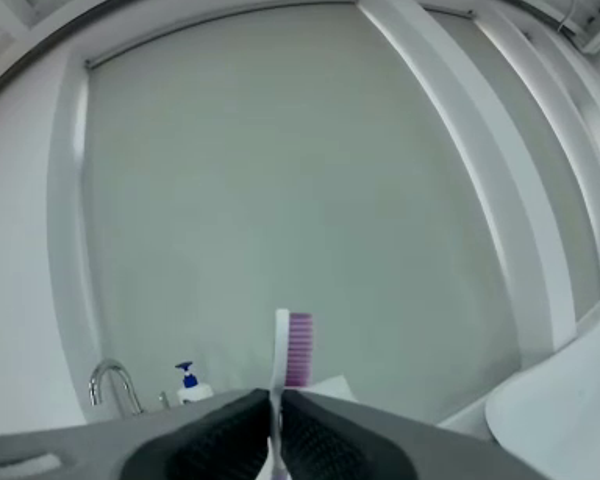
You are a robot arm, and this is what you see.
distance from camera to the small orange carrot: Not in view.
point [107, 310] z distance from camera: 24.8 in.
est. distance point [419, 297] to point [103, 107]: 60.3 in.
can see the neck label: No.
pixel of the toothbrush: [288, 360]
